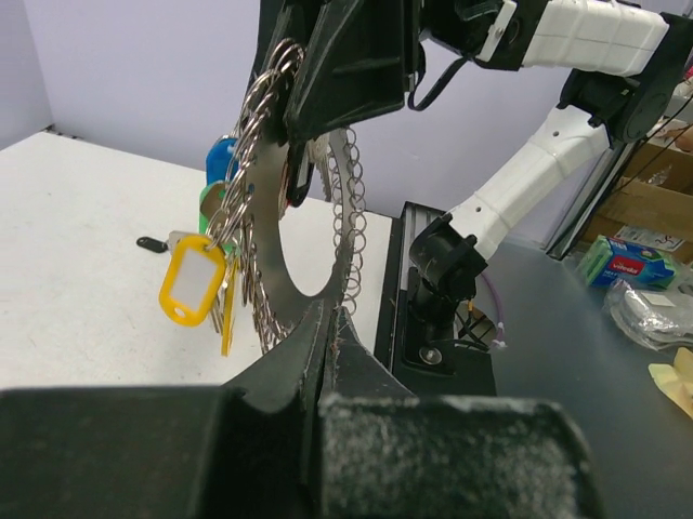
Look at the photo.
Operator: Determine whether pixel (614, 492) is located at a distance greater than 680 mm from the camera. (yes/no)
Robot: No.
Operator: Pixel (154, 370) is how far from pixel (305, 217) (mm)?
Robot: 376 mm.
Operator: Between pixel (388, 384) and pixel (337, 98), which is at greater depth?
Robot: Pixel (337, 98).
Operator: i need the depth for pixel (305, 217)
Report lengths in mm.
Robot: 754 mm.
Operator: Work out how far pixel (154, 370) is from the camera's viewpoint. Report lengths in mm.
Robot: 468 mm.
Operator: How far away does pixel (397, 49) sit from the point where this was shot (mm)?
Robot: 203 mm.
Operator: What's the z-distance of pixel (233, 227) from the camera (mm)?
Robot: 161 mm.
Operator: Between pixel (233, 227) and pixel (388, 384), how far is it (mm)?
Robot: 103 mm.
